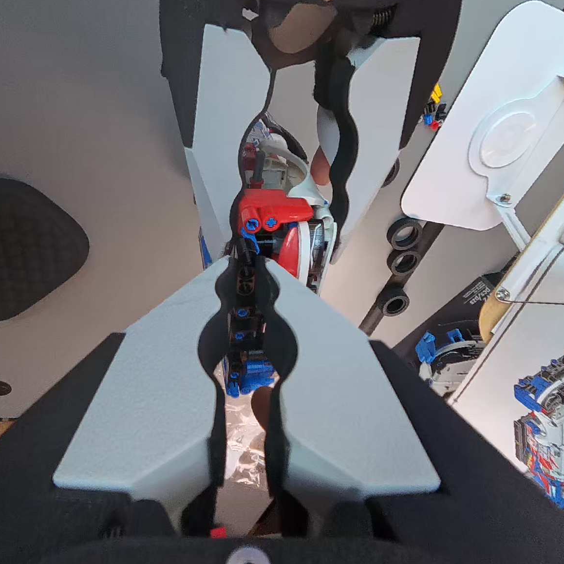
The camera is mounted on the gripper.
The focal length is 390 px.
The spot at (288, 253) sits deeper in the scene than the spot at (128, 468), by 10.9 cm.
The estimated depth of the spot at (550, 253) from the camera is 35.7 cm.
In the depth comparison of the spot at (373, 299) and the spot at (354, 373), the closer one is the spot at (354, 373).
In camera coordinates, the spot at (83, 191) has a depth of 39.2 cm.
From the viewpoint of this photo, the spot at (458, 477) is 6.6 cm away.
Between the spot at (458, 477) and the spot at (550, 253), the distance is 35.7 cm.
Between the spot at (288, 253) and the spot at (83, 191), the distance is 31.4 cm.
